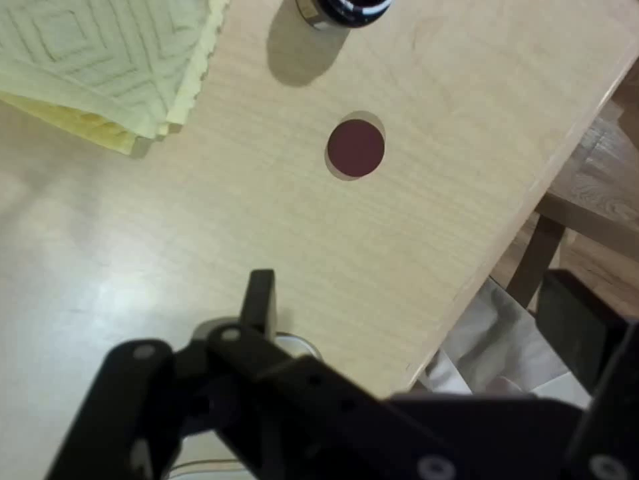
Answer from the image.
Does the spot at pixel [480, 215] or the spot at pixel [87, 159] sit farther from the camera?
the spot at pixel [480, 215]
The spot at pixel [2, 407] is how far from the camera?
37.1 cm
For this image, determine the depth of the spot at pixel [415, 342].
43.0 cm
Identify the one closer to the camera: the spot at pixel [186, 161] or the spot at pixel [611, 145].
the spot at pixel [186, 161]
what is distance of the spot at pixel [498, 127] to the camera
37.3 cm
If I drew a straight line from the spot at pixel [611, 145] to the spot at pixel [186, 161], how long would it be?
130.5 cm
dist the spot at pixel [87, 159] to the spot at pixel [2, 407]?
20.6 cm
